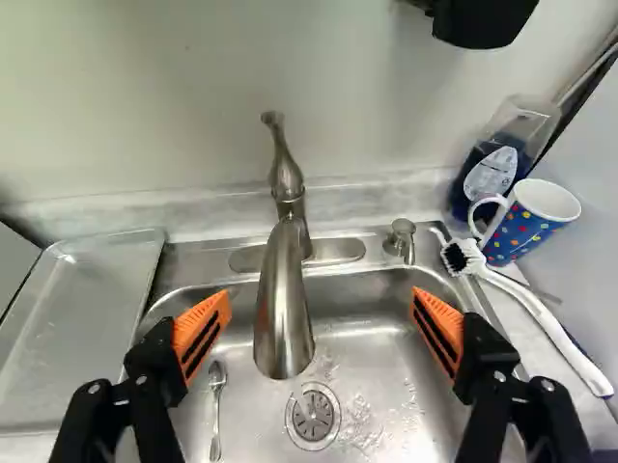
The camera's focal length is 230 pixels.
**Question:** Find the distance between the spoon at (217, 410) and the camera. Round it.
**Answer:** About 47 cm

**Question:** I want to know how far the white brush at (535, 309) is from the faucet spout at (283, 309). Round it.
**Answer:** About 41 cm

**Question:** how far away is pixel (328, 176) from the spoon at (217, 410)
Round it.
**Answer:** About 52 cm

**Question:** What's the camera depth reading for pixel (359, 275)? Round it.
**Answer:** About 43 cm

**Question:** Work out how far the white brush at (535, 309) is from the camera's viewpoint. Round it.
**Answer:** About 35 cm

**Question:** Distance of pixel (328, 176) from the lens? Round it.
**Answer:** About 44 cm

**Question:** Between pixel (423, 68) and the faucet spout at (283, 309), what's closest to the camera?
**Answer:** The faucet spout at (283, 309)

**Question:** Which is nearest the camera out of pixel (388, 432) and pixel (390, 364)?
**Answer:** Pixel (388, 432)

